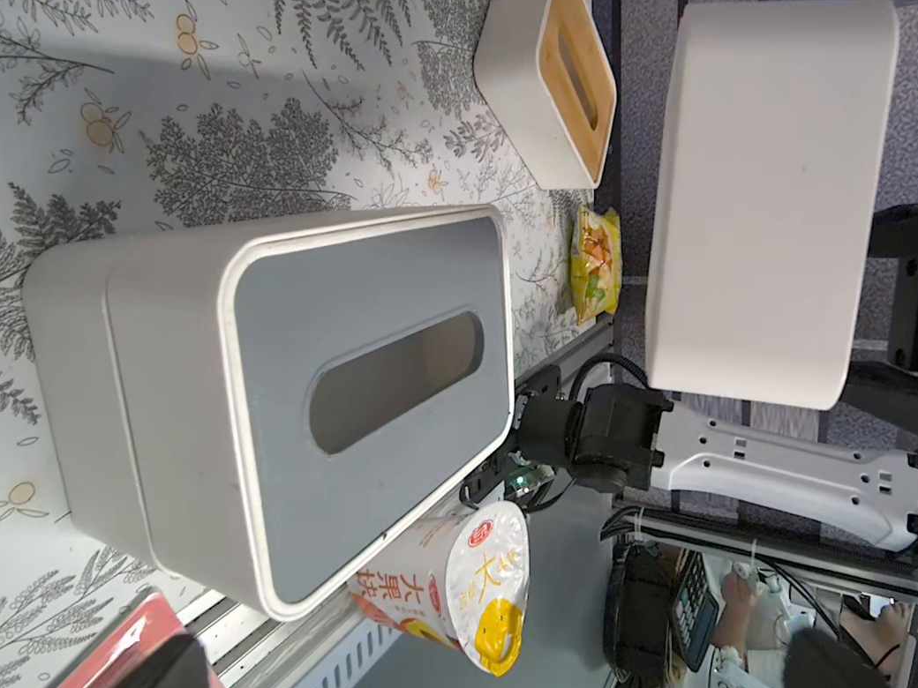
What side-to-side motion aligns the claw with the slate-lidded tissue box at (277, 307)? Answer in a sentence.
Lining my fingers up with the slate-lidded tissue box at (277, 307) takes a sideways move of 6.7 centimeters left.

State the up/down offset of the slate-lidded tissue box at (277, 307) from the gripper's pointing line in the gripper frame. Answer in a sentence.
Seen from the wrist camera, the slate-lidded tissue box at (277, 307) sits off the gripper axis vertically, at 0.6 centimeters up.

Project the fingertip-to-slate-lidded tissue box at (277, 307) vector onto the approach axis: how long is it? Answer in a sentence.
In the pointing direction, the distance still to close between the jaws and the slate-lidded tissue box at (277, 307) is 10.8 centimeters.

